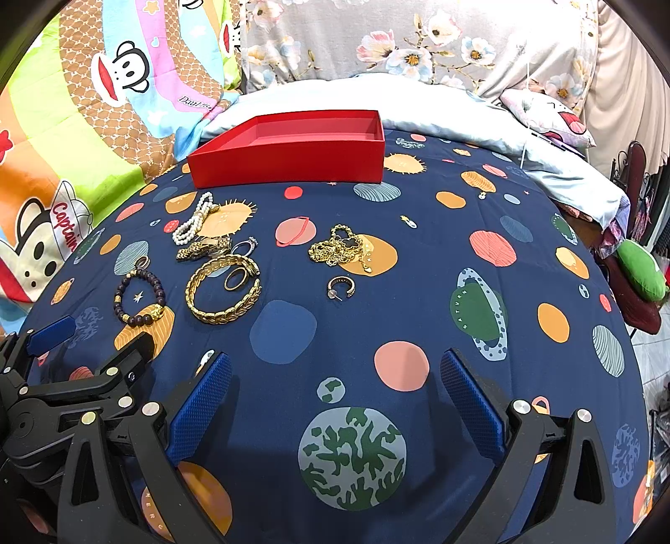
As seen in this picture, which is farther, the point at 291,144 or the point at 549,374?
the point at 291,144

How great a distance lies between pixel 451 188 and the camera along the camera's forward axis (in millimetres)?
272

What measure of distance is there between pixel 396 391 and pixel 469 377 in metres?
0.045

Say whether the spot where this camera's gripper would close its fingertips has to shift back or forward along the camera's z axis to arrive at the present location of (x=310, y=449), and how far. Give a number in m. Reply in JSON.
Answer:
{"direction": "back", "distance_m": 0.026}

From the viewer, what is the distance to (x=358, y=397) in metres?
0.121

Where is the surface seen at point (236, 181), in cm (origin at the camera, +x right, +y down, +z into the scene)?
(-12.1, -12.1, 28.1)

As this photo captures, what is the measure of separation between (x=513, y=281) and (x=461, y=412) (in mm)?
131

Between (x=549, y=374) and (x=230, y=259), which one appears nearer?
(x=549, y=374)

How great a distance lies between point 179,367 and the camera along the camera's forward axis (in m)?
0.130

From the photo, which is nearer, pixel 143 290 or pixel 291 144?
pixel 143 290

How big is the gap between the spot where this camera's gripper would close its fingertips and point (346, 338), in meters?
0.016

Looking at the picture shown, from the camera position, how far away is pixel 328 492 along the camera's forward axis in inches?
3.47

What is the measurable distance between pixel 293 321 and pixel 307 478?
9.0 centimetres

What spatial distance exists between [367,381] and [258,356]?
0.062m

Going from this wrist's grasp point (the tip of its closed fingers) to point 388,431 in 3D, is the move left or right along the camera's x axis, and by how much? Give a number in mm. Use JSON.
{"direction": "right", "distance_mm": 24}

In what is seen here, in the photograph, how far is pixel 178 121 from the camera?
425mm

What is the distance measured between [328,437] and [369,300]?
3.43 inches

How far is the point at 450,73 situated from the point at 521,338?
129.8cm

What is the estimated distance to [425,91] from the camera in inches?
33.16

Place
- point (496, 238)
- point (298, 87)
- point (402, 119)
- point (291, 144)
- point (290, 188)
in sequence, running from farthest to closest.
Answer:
point (298, 87)
point (402, 119)
point (290, 188)
point (291, 144)
point (496, 238)

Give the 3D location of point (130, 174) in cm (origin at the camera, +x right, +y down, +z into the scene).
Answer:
(-36.6, -19.0, 32.0)

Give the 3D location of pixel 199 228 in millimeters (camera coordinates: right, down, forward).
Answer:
(-134, -52, 226)

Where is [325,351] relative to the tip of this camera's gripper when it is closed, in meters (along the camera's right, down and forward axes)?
(-0.007, 0.002, 0.010)

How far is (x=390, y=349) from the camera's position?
0.139 metres

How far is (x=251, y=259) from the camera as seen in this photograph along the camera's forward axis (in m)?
0.192

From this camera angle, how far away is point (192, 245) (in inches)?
7.70

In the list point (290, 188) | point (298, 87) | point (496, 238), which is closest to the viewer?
point (496, 238)
